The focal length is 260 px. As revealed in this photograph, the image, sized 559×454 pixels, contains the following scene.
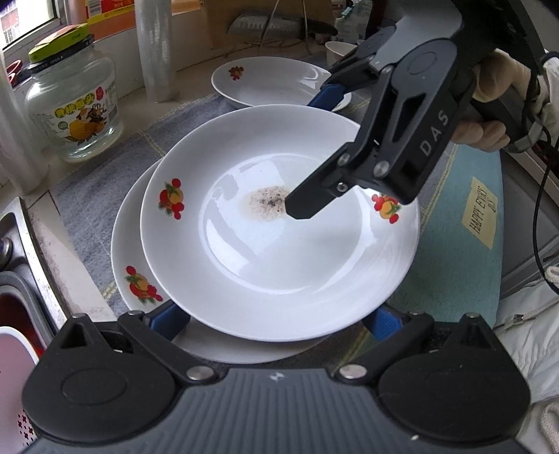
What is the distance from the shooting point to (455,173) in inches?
11.33

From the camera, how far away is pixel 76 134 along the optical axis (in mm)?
198

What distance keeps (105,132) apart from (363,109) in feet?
1.13

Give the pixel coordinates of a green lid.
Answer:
(59, 43)

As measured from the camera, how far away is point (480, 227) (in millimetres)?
241

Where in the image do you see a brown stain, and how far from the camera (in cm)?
(265,204), 18.0 cm

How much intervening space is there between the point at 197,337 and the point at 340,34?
69.3cm

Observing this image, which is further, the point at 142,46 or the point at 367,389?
the point at 142,46

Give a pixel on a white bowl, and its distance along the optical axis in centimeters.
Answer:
(276, 80), 33.9 centimeters

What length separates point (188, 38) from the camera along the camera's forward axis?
1.069 feet

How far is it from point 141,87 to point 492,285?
54.6 centimetres

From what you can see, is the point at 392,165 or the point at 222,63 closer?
the point at 392,165

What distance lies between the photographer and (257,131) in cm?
19.1

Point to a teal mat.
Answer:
(465, 227)

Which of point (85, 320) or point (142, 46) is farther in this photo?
point (142, 46)

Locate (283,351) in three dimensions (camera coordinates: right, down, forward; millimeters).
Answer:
(3, 60, 124)

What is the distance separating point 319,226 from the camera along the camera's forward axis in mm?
171

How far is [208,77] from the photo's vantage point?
34.8cm

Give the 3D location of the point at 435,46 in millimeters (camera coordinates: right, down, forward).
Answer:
(72, -86, 80)

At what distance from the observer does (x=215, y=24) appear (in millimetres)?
274

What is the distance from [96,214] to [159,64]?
0.697 ft
